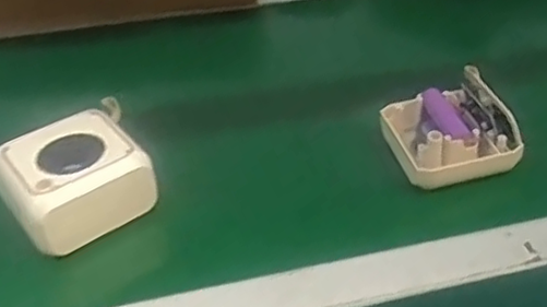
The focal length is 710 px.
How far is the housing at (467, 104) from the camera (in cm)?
56.4
